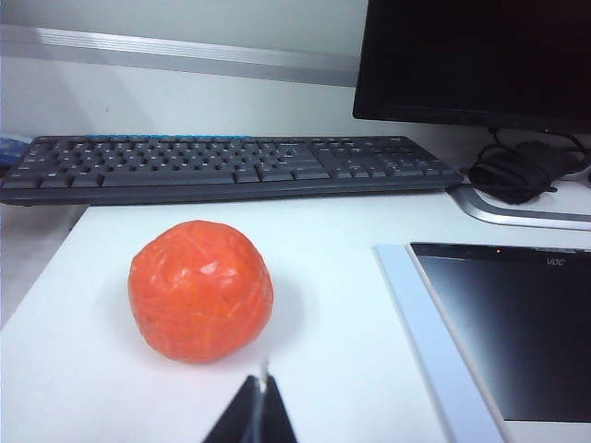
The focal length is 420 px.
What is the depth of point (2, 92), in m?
0.53
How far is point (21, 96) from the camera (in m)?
0.54
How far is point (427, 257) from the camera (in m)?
0.34
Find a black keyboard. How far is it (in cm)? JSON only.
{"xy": [231, 165], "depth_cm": 41.4}
